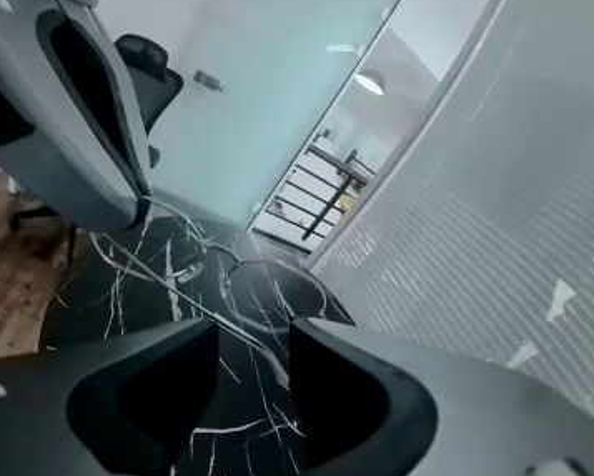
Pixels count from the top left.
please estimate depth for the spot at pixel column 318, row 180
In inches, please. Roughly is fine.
About 92 in.

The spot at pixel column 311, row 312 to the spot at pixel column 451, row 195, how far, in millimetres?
About 560 mm.

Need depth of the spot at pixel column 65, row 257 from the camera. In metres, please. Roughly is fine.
About 0.95 m.

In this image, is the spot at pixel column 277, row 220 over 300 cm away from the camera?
No.

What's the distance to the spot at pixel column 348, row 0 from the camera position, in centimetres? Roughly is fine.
About 121 cm.

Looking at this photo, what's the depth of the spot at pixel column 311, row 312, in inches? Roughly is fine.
About 29 in.

